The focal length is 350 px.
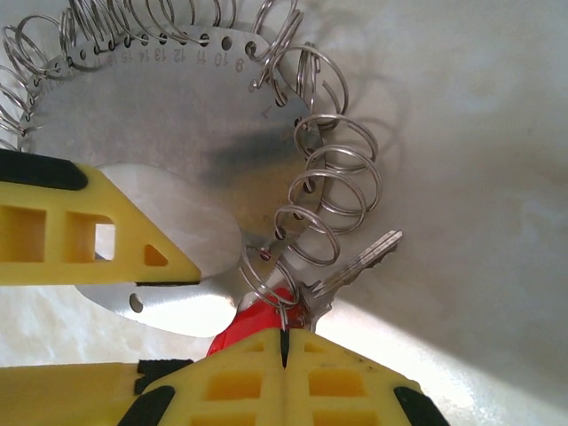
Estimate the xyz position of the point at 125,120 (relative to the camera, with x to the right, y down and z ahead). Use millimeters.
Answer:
(-62, -38, 136)

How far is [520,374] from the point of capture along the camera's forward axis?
0.290ft

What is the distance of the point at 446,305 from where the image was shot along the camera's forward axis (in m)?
0.095

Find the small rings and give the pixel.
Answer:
[306, 232]

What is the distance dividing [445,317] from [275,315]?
0.162 feet

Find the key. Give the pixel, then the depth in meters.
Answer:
(355, 259), 0.105 meters

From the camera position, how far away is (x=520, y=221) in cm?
8.4

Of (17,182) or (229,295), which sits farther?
(229,295)

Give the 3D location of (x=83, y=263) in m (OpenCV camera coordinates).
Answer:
(-0.043, 0.010, 0.074)

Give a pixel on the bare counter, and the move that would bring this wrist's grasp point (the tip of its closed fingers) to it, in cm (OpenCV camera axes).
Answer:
(479, 177), offset (4.8, -4.5, -0.7)

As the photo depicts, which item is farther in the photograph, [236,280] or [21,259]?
[236,280]

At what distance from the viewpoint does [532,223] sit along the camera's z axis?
0.083m

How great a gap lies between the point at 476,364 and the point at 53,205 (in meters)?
0.110

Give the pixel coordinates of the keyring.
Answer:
(162,38)

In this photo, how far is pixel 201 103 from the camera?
119mm

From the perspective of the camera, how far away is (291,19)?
10.4cm

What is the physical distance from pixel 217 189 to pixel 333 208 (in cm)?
4.2

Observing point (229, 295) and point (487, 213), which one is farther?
point (229, 295)

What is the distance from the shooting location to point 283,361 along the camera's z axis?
0.240 feet

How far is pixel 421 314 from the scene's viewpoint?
0.098m

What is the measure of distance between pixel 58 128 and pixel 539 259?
0.604 ft
